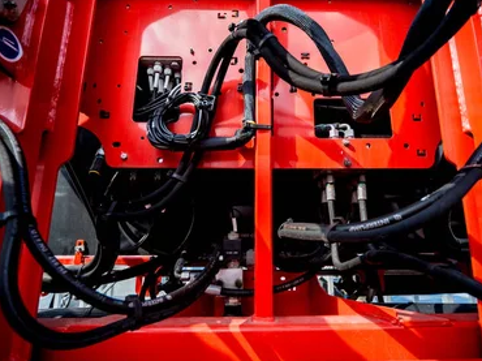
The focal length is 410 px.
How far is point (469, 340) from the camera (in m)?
0.943
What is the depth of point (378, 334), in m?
0.933
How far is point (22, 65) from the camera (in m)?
0.947
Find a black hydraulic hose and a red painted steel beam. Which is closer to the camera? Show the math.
Black hydraulic hose: at (61, 274), depth ≈ 78.0 cm
Red painted steel beam: at (280, 339), depth ≈ 91.6 cm
Depths: 78.0 < 91.6
Closer to the camera: black hydraulic hose
